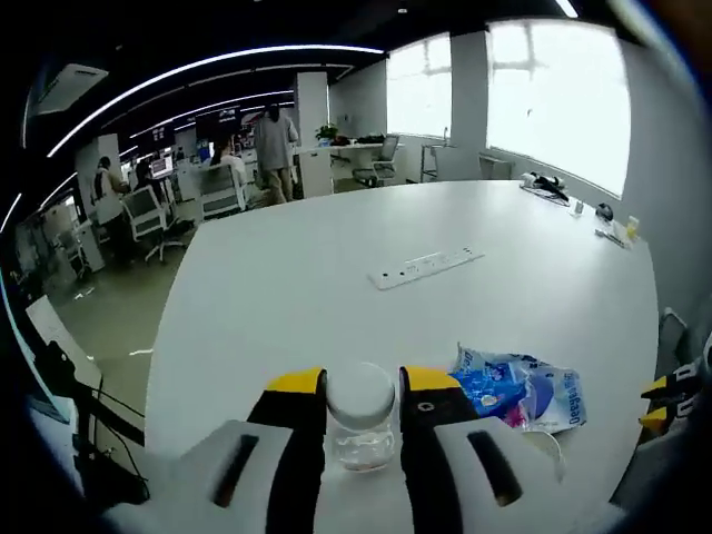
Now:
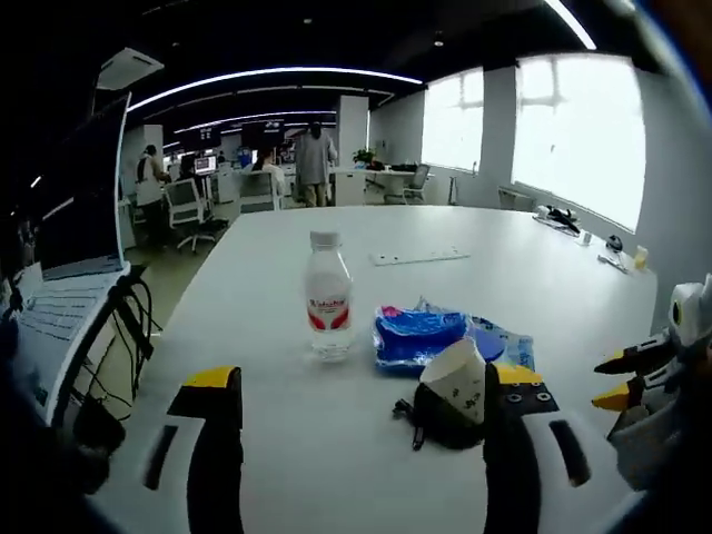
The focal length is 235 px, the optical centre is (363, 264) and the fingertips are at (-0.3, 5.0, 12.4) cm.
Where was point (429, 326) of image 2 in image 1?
[480, 397]
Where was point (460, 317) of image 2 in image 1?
[510, 372]
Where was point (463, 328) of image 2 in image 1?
[522, 396]
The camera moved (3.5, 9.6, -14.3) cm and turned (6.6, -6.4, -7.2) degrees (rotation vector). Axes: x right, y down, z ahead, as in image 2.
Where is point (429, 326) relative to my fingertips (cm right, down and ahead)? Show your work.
Match in image 1: (480, 397)
Lens distortion: too large to triangulate
Depth by eye ≈ 31.3 cm
Right of the camera ≈ 9.4 cm
Down from the camera ≈ 8.7 cm
From the fingertips = (right, down, depth) - fingertips = (9.4, 8.7, 31.3) - (-0.3, 5.0, 12.4) = (9.7, 3.7, 18.9) cm
Between the fingers? no
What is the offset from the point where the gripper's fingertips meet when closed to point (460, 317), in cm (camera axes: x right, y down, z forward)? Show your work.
Match in image 1: (510, 372)
Lens distortion: too large to triangulate
Depth by eye ≈ 29.9 cm
Right of the camera ≈ 13.3 cm
Down from the camera ≈ 7.3 cm
From the fingertips = (right, down, depth) - fingertips = (13.3, 7.3, 29.9) - (-0.3, 5.0, 12.4) = (13.6, 2.3, 17.5) cm
Between the fingers? no
